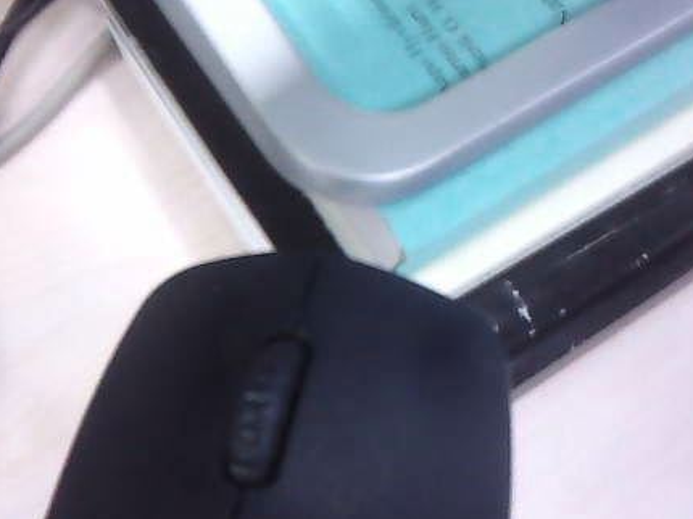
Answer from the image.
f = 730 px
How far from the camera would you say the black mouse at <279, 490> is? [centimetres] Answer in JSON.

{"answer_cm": 8.5}

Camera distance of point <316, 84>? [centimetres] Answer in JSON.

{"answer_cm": 20.0}

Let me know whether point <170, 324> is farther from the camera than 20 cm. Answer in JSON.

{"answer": false}

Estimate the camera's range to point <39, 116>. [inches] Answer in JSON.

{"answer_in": 11.8}

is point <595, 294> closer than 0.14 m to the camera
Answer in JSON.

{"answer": false}

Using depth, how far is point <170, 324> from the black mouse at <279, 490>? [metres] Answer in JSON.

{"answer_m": 0.030}

